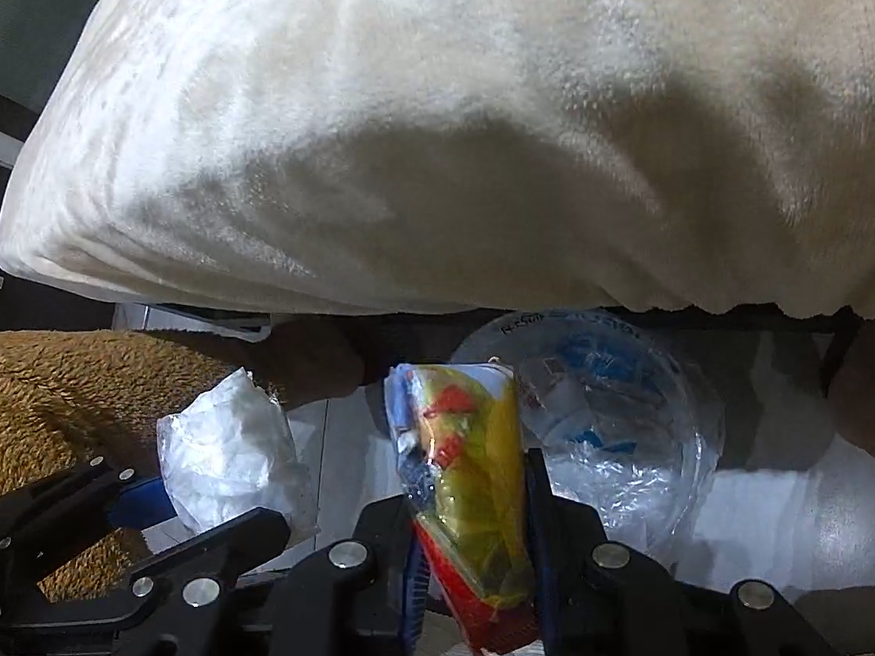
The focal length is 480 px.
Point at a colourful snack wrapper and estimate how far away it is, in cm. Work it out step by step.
Pixel: (453, 421)
Edge pixels: (414, 513), (524, 504)
Apparent span = √((524 - 414)² + (513 - 504)²) = 110 px
Actual span ≈ 2.0 cm
Distance from the camera = focal length × actual span / apparent span = 480 × 2.0 / 110 = 8.7 cm
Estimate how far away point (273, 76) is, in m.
0.109
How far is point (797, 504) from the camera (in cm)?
38.8
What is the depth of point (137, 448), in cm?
27.3
